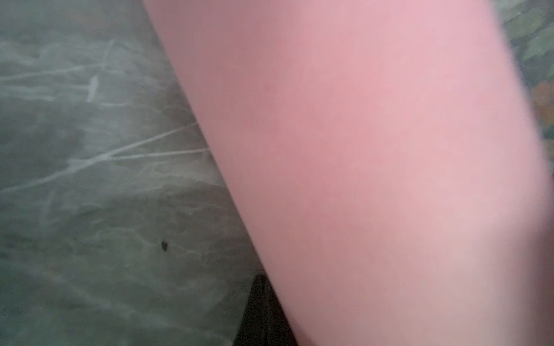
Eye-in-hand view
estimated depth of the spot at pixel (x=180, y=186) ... 88 mm
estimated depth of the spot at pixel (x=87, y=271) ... 76 mm
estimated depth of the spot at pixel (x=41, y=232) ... 72 mm
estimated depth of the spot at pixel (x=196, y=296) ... 87 mm
